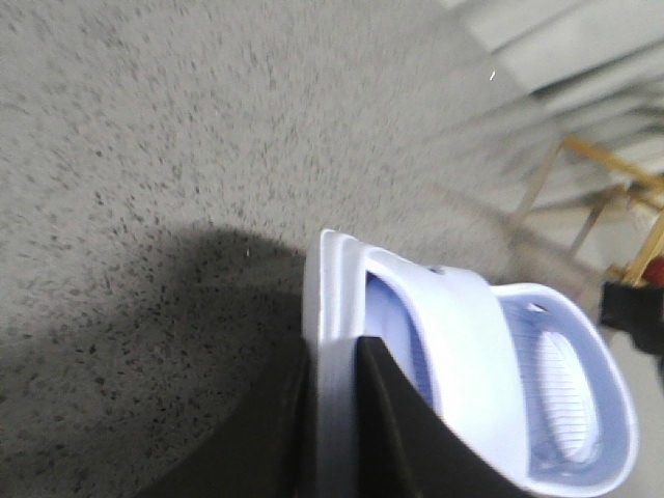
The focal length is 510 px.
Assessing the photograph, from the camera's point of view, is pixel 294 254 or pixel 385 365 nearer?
pixel 385 365

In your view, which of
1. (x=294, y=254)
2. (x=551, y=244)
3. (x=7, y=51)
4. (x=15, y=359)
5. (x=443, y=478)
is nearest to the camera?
(x=443, y=478)

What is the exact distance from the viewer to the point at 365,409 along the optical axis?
9.4 centimetres

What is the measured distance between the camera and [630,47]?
2.351 feet

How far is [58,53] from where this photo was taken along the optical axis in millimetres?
173

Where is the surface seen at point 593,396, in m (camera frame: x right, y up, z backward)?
(0.132, -0.085, -0.261)

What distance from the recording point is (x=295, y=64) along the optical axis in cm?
28.7

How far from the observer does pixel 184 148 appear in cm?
20.5

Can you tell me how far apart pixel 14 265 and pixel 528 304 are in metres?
0.23

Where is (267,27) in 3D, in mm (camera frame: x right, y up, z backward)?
(-35, 107, -275)

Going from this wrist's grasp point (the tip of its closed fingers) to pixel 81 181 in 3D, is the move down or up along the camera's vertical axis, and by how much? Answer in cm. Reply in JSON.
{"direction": "up", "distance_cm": 4.8}

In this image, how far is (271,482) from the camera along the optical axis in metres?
0.06

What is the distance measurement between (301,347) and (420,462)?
0.131ft

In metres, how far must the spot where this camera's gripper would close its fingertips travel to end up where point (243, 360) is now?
0.09

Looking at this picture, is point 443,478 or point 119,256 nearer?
point 443,478

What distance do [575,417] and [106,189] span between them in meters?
0.24

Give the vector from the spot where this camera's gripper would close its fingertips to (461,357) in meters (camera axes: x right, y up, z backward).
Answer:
(0.043, -0.010, -0.055)

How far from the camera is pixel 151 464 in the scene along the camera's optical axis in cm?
15.9

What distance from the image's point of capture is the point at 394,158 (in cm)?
35.4

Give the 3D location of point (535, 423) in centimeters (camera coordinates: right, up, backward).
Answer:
(9.5, -9.2, -24.2)

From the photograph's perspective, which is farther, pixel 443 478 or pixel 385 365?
pixel 385 365

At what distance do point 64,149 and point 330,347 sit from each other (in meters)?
0.12

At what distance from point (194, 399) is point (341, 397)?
9.4cm

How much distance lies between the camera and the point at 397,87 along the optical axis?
0.39m

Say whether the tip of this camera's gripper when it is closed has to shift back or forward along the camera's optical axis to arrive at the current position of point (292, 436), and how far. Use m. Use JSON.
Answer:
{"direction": "back", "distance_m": 0.038}

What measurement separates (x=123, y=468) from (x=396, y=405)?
108mm

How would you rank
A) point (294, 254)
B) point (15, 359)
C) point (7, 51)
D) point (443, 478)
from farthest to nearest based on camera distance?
point (294, 254) → point (7, 51) → point (15, 359) → point (443, 478)
